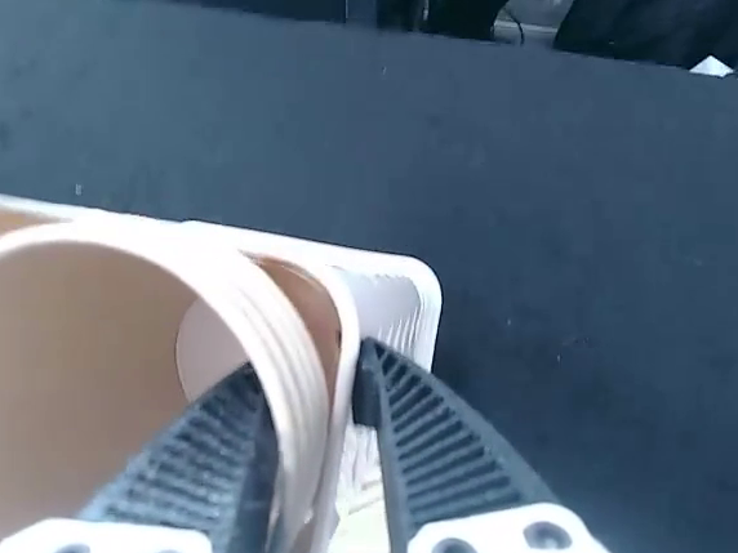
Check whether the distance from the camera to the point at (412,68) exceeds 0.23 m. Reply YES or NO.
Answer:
YES
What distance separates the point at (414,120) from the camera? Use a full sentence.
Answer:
The point at (414,120) has a depth from the camera of 0.365 m.
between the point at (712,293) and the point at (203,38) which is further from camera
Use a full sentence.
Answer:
Of the point at (712,293) and the point at (203,38), the more remote from the camera is the point at (203,38).
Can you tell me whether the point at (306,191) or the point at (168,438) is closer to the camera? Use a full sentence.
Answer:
Of the two, the point at (306,191) and the point at (168,438), the one nearest the camera is the point at (168,438).
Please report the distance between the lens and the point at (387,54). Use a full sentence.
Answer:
The range from the camera to the point at (387,54) is 0.394 m.
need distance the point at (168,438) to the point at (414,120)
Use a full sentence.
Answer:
The Euclidean distance from the point at (168,438) to the point at (414,120) measures 0.302 m.
